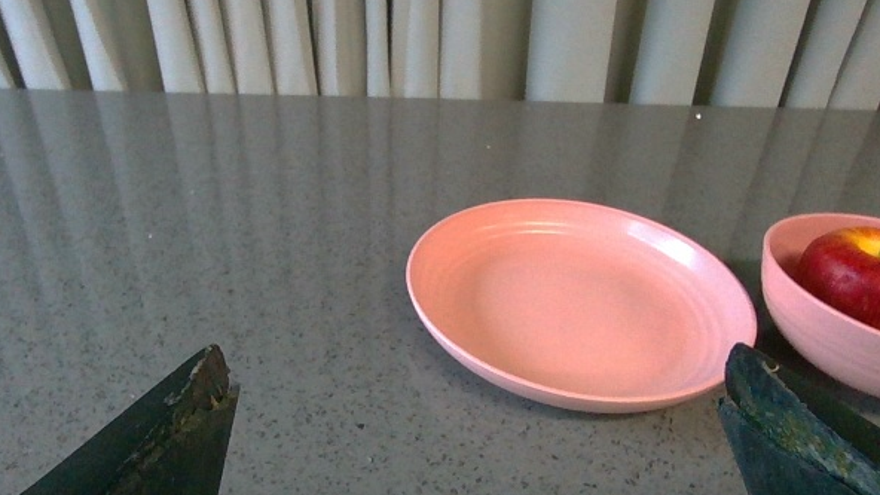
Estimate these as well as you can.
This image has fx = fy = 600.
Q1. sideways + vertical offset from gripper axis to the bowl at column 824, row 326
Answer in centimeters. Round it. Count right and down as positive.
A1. (+19, +11)

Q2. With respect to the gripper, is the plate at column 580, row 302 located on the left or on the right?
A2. right

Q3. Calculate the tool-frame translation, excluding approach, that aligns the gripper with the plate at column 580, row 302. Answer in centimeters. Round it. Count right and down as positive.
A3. (+10, +15)

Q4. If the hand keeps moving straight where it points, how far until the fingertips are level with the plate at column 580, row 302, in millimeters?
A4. 219

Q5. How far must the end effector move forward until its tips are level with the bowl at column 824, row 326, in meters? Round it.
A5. 0.14

